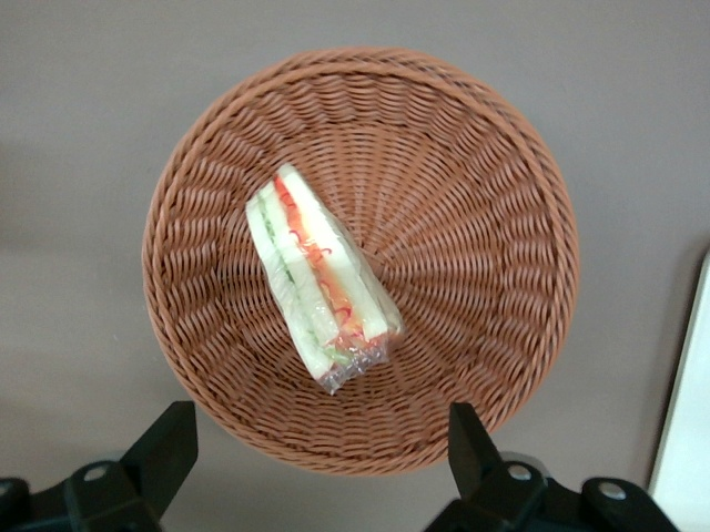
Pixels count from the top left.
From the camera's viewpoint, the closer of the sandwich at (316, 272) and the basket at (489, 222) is the sandwich.
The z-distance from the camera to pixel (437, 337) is 33.5 cm.
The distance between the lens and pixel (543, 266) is 29.4 cm.
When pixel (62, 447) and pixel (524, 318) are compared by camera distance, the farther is pixel (62, 447).
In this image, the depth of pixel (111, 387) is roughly 36.0 cm.
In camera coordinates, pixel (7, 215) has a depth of 33.6 cm.
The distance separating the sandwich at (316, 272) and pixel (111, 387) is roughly 23.8 cm.
